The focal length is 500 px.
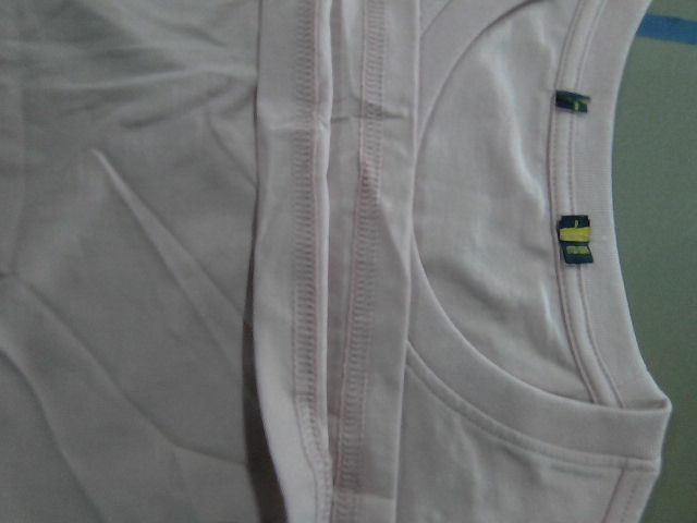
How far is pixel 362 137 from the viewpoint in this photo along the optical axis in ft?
0.568

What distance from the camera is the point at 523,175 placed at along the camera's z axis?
180 mm

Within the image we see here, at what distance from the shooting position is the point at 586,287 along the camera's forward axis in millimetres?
178

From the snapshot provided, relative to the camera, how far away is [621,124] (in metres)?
0.187

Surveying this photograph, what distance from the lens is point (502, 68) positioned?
0.601 feet

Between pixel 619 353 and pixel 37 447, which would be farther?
pixel 619 353

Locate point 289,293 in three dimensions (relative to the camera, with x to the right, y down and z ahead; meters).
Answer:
(-0.020, 0.011, 0.165)

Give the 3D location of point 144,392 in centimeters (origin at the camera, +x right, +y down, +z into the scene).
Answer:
(-6.4, 4.2, 15.7)

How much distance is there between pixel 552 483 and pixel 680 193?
4.54 inches

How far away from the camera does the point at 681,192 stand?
0.187 metres

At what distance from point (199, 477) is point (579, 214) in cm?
15.6

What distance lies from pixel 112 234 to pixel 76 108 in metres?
0.043

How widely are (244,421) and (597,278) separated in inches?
5.14

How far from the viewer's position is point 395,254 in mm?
169

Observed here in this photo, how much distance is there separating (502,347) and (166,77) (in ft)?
0.478

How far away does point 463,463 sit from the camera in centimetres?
16.7

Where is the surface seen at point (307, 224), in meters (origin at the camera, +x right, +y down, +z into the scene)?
(-0.014, -0.012, 0.168)

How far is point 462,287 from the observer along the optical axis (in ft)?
0.571

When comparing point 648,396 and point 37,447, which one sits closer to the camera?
point 37,447

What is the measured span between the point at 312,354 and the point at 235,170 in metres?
0.066
